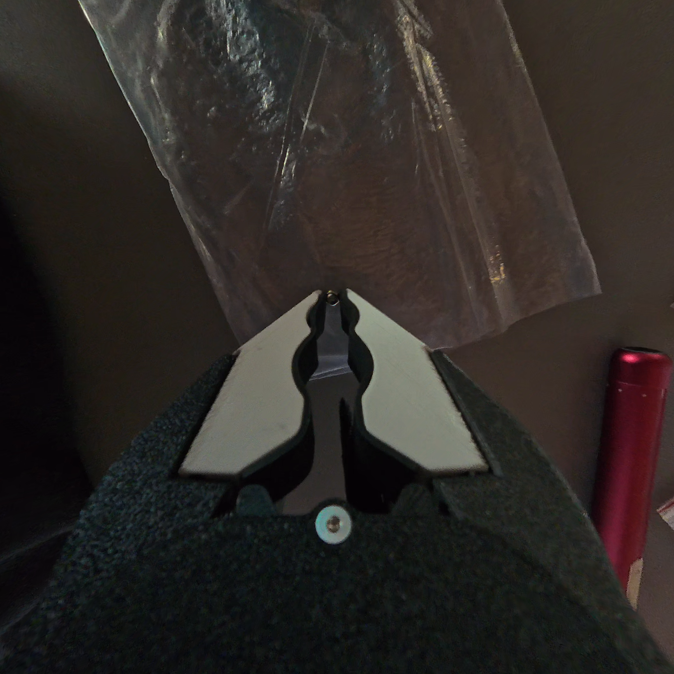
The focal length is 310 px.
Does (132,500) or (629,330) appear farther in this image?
(629,330)

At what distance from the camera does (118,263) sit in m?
0.164

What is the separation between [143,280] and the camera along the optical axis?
16.4cm

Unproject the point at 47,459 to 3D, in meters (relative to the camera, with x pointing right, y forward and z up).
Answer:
(-0.150, 0.164, -0.062)

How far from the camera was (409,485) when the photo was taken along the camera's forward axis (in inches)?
2.42

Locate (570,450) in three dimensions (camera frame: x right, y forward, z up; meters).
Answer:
(0.119, 0.162, -0.057)

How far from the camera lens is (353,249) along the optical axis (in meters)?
0.154

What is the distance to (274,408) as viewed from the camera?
0.256 feet

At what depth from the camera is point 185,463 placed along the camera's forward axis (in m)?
0.066

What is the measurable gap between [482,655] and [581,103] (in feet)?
0.648

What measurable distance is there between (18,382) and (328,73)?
207 millimetres

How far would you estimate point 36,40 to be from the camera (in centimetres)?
14.8

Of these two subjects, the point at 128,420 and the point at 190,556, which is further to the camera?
the point at 128,420

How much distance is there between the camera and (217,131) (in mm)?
149

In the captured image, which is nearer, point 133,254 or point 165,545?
point 165,545

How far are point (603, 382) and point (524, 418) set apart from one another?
0.135ft

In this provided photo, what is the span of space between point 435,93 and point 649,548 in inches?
9.88
